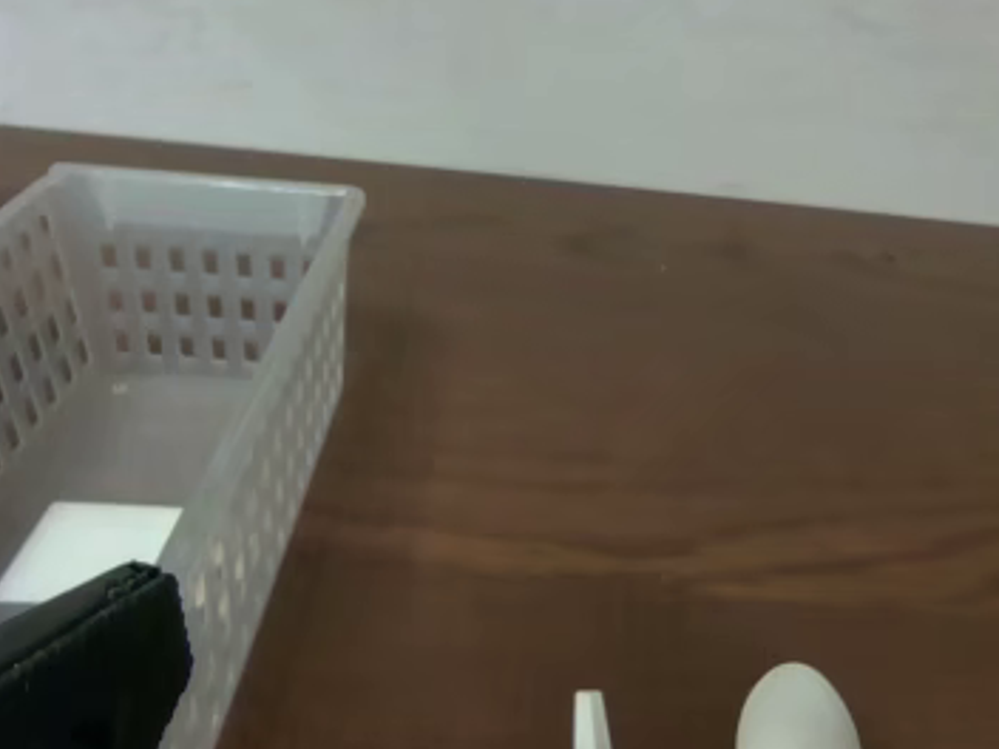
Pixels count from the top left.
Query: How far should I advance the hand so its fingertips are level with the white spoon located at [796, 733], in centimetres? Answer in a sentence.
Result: In the gripper's forward direction, the gap from the tips to the white spoon located at [796, 733] measures 12.7 cm.
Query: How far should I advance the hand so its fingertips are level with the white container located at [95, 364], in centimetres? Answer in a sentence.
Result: In the gripper's forward direction, the gap from the tips to the white container located at [95, 364] measures 27.0 cm.
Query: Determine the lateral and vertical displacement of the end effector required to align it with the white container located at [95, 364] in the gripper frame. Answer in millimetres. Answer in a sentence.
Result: The alignment correction needed for the white container located at [95, 364] in the gripper frame is 218 mm to the left and 109 mm down.
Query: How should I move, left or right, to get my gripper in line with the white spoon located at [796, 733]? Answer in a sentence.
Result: Relative to the gripper, the white spoon located at [796, 733] is on the right.
